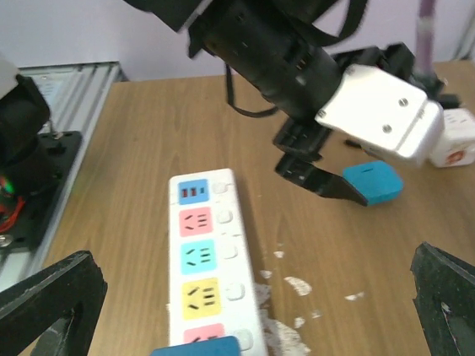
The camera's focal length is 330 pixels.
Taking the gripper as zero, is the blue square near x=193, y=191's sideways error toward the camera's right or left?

left

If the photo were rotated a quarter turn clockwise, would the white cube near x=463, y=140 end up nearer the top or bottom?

bottom

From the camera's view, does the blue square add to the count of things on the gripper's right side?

no

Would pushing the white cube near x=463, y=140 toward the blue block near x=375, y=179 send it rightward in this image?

no

